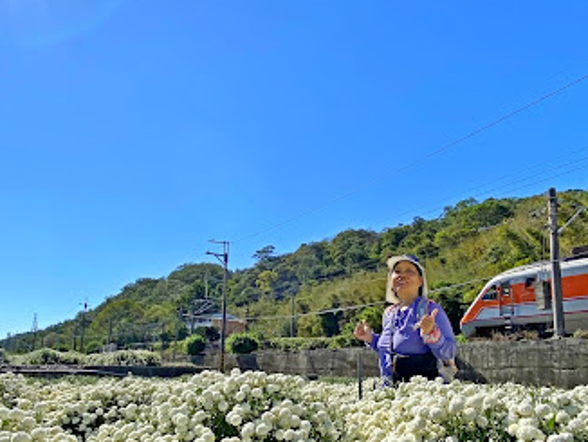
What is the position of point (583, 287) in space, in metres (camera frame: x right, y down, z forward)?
(9.20, 2.23, 16.72)

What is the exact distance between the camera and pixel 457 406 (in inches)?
91.8

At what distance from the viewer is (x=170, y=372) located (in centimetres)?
2003

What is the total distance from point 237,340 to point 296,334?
1707cm

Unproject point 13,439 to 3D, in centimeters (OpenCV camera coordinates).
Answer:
(-122, 95, 214)

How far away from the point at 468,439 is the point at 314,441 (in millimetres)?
731

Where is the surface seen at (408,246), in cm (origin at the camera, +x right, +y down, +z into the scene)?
(1142, 286, 5277)

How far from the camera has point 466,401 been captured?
235cm

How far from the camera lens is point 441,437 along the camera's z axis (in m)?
2.29

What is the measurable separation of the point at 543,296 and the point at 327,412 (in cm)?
1661

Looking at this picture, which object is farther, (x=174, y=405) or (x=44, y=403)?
(x=44, y=403)

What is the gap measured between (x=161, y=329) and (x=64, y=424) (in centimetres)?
6581

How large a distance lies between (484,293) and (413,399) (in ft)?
59.9

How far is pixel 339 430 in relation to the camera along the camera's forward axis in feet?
9.47

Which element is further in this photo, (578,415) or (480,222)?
(480,222)

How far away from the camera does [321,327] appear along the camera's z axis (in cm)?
4233

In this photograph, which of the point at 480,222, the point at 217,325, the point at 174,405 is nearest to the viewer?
the point at 174,405

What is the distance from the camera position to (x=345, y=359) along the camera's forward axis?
55.2ft

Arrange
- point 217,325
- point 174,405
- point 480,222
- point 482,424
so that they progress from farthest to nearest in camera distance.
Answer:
point 217,325
point 480,222
point 174,405
point 482,424

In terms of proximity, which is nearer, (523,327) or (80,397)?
(80,397)

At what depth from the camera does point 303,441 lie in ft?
7.78

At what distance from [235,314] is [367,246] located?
2152cm

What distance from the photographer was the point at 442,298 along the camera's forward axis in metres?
27.9
